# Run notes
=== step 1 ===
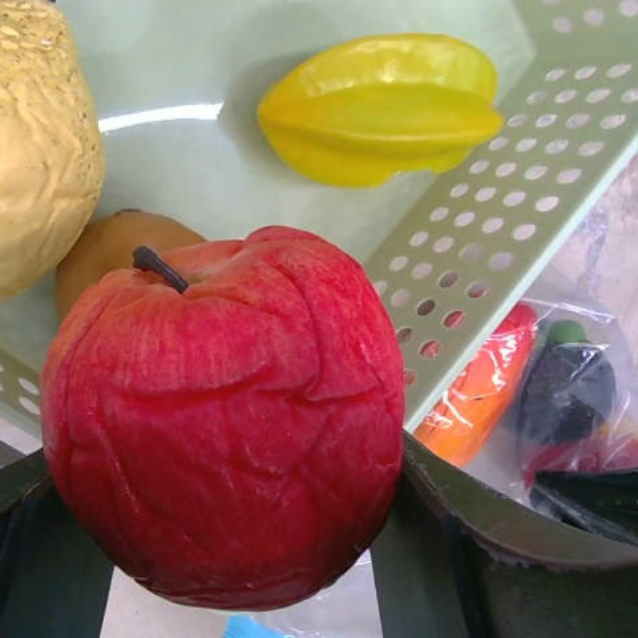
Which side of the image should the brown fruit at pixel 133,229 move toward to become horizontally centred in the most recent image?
right

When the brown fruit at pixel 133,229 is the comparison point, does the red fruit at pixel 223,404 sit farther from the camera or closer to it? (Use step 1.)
closer

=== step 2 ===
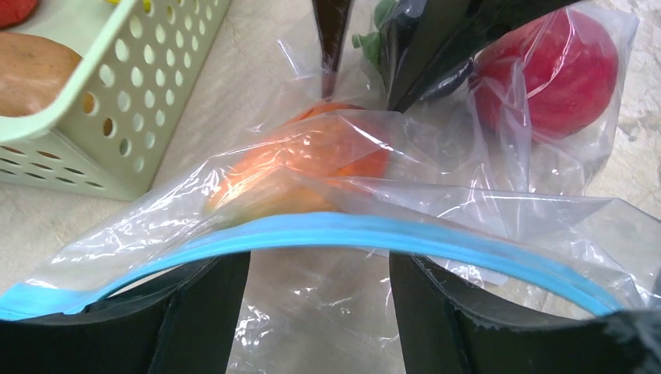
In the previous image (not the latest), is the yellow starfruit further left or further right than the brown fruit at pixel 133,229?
right

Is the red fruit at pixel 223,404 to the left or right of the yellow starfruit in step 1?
left

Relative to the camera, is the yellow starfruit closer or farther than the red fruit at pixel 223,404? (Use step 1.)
farther

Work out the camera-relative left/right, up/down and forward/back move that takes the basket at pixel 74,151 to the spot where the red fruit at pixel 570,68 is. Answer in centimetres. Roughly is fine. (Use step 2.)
right: 22 cm, up: 5 cm, forward: 5 cm

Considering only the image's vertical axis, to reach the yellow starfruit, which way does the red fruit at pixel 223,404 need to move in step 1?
up

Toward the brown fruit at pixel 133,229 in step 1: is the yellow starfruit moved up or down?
down

